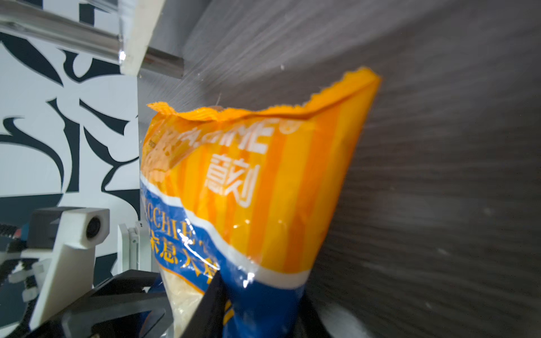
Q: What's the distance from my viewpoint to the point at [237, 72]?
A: 15.3 centimeters.
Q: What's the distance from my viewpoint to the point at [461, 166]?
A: 6.0 centimeters.
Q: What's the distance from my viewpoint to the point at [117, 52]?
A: 20.3 centimeters.
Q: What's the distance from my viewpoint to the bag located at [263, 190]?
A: 6.4 centimeters.
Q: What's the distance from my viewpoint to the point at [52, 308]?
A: 14.3 centimeters.
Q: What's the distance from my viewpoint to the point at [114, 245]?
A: 53.5 centimeters.
